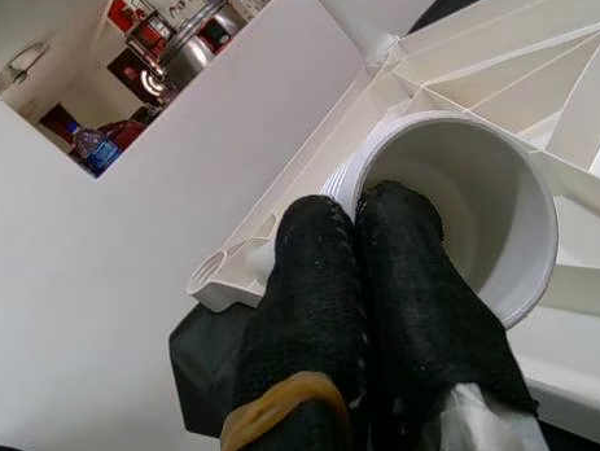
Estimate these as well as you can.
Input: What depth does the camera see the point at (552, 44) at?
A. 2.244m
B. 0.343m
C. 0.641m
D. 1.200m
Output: B
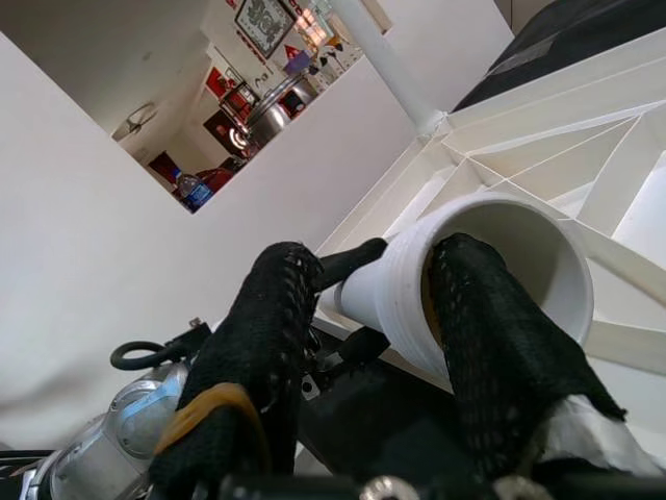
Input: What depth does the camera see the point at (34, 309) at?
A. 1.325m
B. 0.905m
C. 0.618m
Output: B
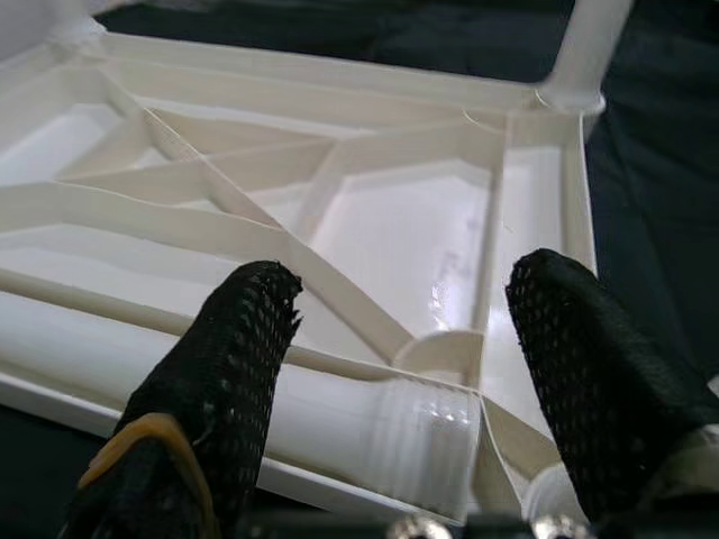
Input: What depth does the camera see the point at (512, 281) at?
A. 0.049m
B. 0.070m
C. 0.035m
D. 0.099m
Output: D
